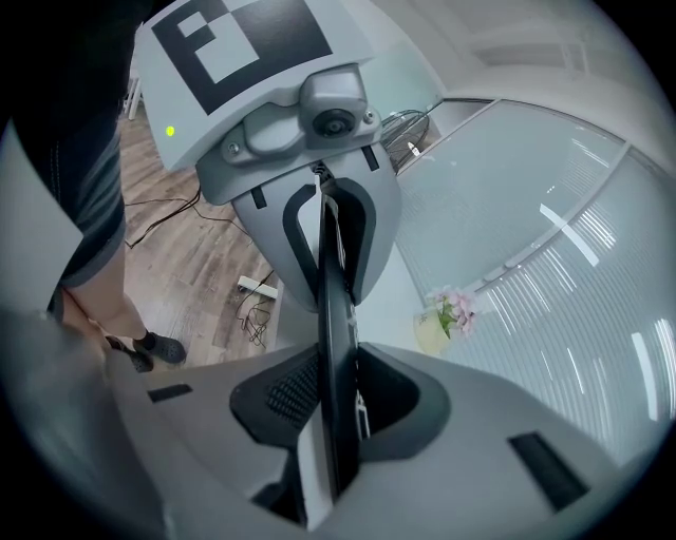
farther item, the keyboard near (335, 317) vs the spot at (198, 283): The spot at (198, 283)
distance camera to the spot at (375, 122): 0.083m
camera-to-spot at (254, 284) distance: 0.871m
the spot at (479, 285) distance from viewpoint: 0.488m
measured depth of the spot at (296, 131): 0.077m
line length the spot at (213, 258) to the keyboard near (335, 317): 1.045m
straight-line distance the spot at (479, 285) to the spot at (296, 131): 0.707m
